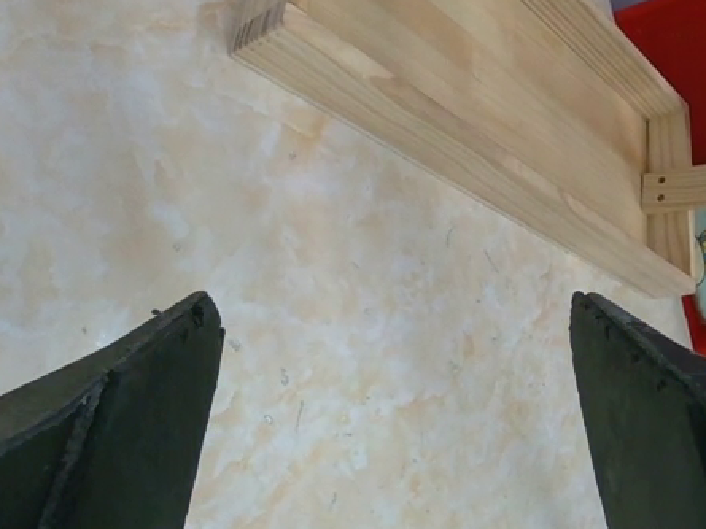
Q: Taking depth into account, what's the distance between pixel column 506, row 351 and pixel column 306, row 423? Answer in centimeters.
A: 21.2cm
Q: Tell me the distance from the viewpoint to pixel column 304, row 424. Answer in centimeters.
A: 41.0cm
Q: What's the distance from my viewpoint to pixel column 16, row 197? Answer in centimeters.
A: 31.5cm
Q: Between pixel column 158, row 204 and pixel column 334, row 196, how far is it? Answer in centimeters.
A: 12.4cm
Q: What distance is there between pixel column 304, row 424 and pixel column 16, row 197? Answer in centimeters.
A: 19.9cm
Q: camera to pixel column 158, row 204 longer than camera to pixel column 334, row 196? (yes/no)
A: No
